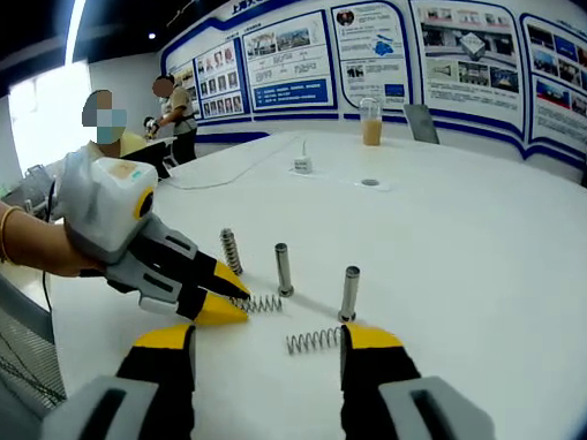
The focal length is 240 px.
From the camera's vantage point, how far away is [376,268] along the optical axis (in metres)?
0.265

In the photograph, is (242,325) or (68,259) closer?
(68,259)

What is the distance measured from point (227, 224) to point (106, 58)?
4975 millimetres

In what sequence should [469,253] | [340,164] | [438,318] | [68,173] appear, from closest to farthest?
[68,173], [438,318], [469,253], [340,164]

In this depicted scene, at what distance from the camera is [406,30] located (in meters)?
1.388

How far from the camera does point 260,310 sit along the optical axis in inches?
8.83

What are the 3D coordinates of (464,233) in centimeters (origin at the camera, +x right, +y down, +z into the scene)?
(26.0, 2.2, 30.1)

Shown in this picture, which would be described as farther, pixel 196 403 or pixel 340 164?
pixel 340 164

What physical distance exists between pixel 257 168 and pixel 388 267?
1.605 feet

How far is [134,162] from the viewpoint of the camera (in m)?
0.154

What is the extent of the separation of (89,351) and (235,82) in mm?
3308

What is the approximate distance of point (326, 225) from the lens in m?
0.362

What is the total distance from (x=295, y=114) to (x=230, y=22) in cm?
162.2

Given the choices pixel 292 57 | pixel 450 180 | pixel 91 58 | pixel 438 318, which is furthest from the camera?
pixel 91 58

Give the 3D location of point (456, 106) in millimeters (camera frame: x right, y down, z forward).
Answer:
(1356, -898, 1493)

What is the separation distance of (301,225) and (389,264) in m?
0.148

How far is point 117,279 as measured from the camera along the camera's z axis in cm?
14.5

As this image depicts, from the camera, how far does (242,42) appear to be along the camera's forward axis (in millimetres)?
2369

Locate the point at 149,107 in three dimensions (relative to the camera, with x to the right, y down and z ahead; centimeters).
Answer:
(-279.7, -223.1, 379.4)

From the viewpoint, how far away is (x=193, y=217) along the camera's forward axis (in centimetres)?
42.5

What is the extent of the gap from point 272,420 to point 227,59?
3.497 m

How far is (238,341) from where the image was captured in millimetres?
192

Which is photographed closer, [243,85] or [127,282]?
[127,282]
